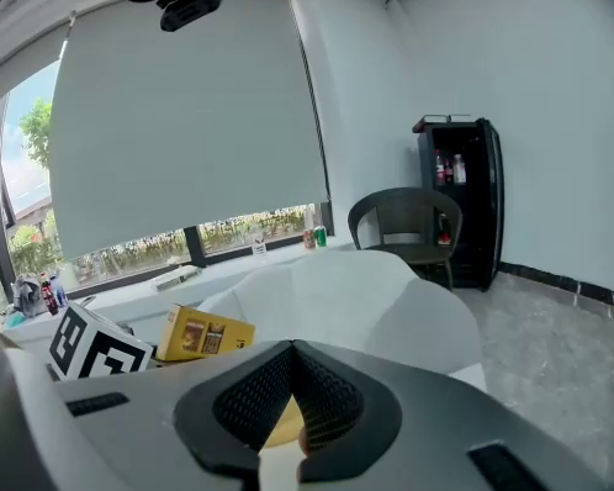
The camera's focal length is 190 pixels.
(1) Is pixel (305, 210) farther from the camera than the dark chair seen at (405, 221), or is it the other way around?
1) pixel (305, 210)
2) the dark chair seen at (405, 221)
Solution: 1)
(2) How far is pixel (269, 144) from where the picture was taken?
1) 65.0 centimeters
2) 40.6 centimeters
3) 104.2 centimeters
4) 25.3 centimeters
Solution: 3)
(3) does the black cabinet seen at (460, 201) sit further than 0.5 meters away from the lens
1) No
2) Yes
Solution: 2)
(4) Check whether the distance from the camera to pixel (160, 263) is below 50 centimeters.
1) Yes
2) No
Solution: 2)
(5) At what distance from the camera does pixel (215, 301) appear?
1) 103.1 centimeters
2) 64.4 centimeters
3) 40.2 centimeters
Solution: 2)
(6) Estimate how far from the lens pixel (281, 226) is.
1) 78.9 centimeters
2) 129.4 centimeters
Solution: 2)
